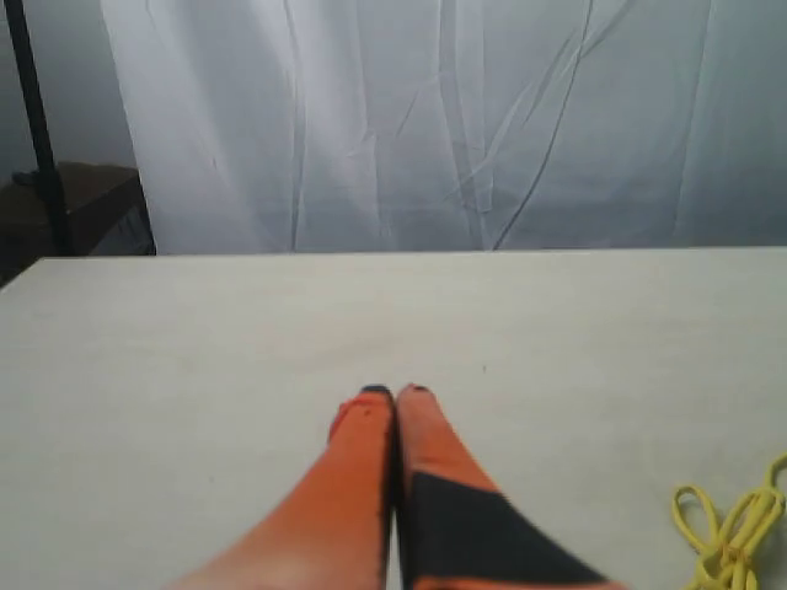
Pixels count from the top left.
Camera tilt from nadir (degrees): 62
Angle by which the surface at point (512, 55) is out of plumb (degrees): 2
